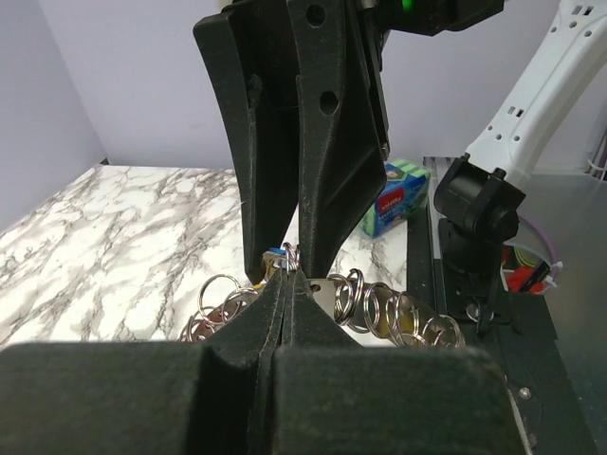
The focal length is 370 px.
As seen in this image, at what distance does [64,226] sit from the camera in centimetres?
66.7

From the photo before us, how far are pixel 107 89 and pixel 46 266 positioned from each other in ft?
1.376

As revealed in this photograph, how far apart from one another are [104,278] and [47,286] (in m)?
0.083

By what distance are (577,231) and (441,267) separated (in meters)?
0.220

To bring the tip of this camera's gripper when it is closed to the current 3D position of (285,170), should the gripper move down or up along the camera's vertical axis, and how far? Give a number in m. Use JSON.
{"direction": "up", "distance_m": 0.051}

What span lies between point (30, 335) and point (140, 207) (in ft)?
0.955

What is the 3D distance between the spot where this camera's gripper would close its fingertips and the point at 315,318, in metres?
0.055

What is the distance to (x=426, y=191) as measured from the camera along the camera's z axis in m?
0.594

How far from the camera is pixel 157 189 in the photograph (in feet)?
2.442

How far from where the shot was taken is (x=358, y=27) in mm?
148

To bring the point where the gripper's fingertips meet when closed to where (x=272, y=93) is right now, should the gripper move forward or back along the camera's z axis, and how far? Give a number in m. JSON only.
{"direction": "forward", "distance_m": 0.031}

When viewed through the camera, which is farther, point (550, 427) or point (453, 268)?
point (453, 268)

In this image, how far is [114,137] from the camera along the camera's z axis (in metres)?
0.867

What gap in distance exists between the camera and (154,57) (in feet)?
2.384

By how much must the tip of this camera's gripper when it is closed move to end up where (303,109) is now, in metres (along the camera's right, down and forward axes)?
(0.006, -0.069, 0.002)

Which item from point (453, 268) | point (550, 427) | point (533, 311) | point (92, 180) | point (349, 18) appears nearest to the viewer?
point (349, 18)

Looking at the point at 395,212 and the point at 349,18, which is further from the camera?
the point at 395,212

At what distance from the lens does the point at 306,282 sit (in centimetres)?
12.9

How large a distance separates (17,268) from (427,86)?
2.456 ft

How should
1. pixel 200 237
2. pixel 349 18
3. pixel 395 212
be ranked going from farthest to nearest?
pixel 200 237 > pixel 395 212 > pixel 349 18

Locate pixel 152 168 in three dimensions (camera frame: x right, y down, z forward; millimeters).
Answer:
(-341, -142, 821)

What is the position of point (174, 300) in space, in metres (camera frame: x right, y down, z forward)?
(-0.177, 0.093, 0.499)

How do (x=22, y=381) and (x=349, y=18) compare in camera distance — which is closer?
(x=22, y=381)

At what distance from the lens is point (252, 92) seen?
0.169 m

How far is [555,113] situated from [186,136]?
0.691 meters

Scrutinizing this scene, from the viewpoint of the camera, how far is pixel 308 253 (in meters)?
0.158

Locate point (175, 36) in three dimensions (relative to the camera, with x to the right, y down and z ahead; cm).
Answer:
(-24.5, -36.8, 69.3)
